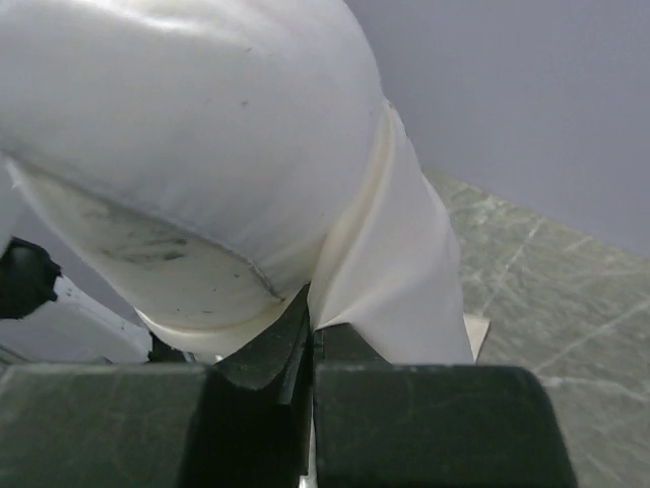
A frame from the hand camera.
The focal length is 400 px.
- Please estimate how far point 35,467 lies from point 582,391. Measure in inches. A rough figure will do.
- 27 inches
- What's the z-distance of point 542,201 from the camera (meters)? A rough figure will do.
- 0.77 meters
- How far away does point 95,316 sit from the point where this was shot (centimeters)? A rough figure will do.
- 61 centimeters
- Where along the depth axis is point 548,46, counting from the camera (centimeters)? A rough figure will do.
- 56 centimeters
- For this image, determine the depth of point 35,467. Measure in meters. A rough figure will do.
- 0.03 meters
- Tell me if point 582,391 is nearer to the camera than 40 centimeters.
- no
